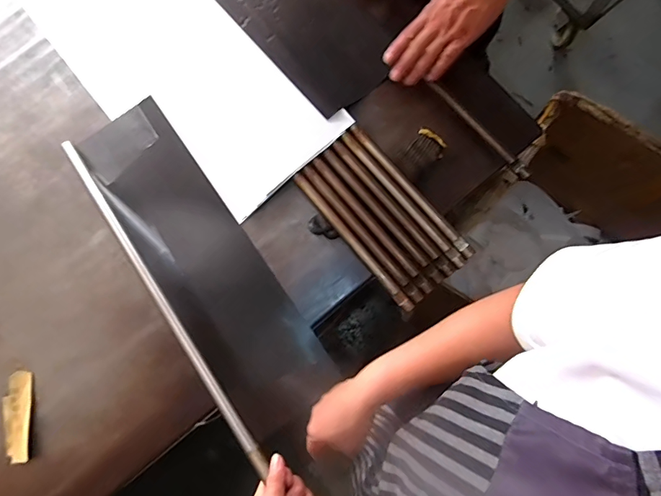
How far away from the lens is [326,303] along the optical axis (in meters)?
0.64

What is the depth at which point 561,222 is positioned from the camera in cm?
119.2

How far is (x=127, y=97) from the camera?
0.71 metres

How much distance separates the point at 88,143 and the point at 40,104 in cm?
11.1

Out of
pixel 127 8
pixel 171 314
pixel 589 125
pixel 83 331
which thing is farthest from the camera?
pixel 589 125

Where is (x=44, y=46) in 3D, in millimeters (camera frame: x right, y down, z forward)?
(-483, -340, 731)

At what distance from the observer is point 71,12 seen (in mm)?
742

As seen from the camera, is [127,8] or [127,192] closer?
[127,192]

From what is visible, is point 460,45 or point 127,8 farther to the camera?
point 127,8

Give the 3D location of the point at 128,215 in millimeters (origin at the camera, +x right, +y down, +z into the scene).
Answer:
(-302, -48, 646)

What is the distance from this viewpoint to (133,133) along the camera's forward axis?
68.5 centimetres

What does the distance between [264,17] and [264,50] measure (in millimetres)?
71

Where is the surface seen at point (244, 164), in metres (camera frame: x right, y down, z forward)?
(-0.133, -0.130, 0.673)

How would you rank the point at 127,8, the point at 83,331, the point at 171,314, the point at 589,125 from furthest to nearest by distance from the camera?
the point at 589,125 > the point at 127,8 > the point at 83,331 > the point at 171,314

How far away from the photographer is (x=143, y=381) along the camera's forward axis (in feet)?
2.08

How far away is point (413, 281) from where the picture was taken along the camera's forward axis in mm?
611

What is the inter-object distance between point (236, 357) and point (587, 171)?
85.3cm

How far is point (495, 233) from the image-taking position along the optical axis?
1.17 meters

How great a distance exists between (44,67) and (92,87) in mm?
94

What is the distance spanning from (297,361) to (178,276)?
20.8 cm

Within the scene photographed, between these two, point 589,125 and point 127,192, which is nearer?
point 127,192

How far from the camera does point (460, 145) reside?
2.134 feet

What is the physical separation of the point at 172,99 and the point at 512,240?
2.969 feet
